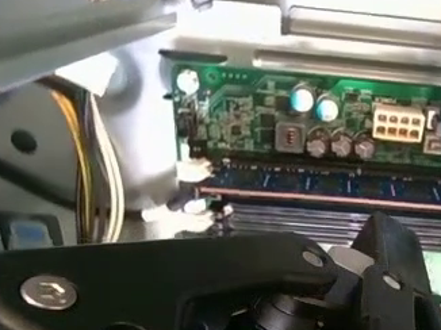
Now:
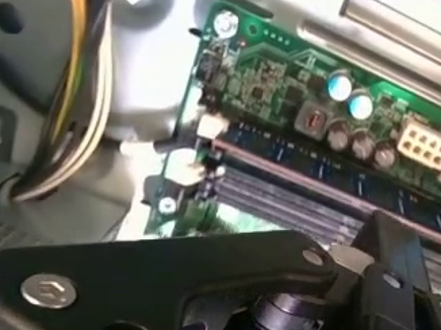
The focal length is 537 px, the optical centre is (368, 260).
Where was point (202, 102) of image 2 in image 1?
[191, 155]
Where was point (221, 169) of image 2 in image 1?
[228, 208]
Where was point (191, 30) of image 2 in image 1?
[164, 96]
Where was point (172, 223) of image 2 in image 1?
hidden
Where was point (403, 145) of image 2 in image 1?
[377, 131]
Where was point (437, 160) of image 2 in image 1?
[414, 133]
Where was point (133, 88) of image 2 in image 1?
[138, 162]
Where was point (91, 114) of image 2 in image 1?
[109, 196]
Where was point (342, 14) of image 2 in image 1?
[286, 32]
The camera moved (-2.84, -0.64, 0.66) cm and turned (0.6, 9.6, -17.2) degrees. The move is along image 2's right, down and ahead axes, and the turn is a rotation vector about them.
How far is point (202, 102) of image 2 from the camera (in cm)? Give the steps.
In image 1: (191, 155)
Lens distortion: small
Corrected for the turn = (191, 155) rotated by (-0.6, -9.6, 17.2) degrees = (129, 89)
Shift in x = 129 - 202 = -73 px
Pixels from centre = 129 - 368 = -239 px
Depth = (focal length * move right - pixels from centre * move ahead) / shift = (537 * (-2.84) - (-239) * 0.66) / (-73) = (-1525.08 - (-157.74)) / (-73) = -1367.34 / (-73) = 18.7 cm
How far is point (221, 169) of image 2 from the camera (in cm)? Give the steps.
In image 1: (228, 208)
Lens distortion: small
Corrected for the turn = (228, 208) rotated by (-0.6, -9.6, 17.2) degrees = (151, 156)
Shift in x = 151 - 221 = -70 px
Pixels from centre = 151 - 368 = -217 px
Depth = (focal length * move right - pixels from centre * move ahead) / shift = (537 * (-2.84) - (-217) * 0.66) / (-70) = (-1525.08 - (-143.22)) / (-70) = -1381.86 / (-70) = 19.7 cm
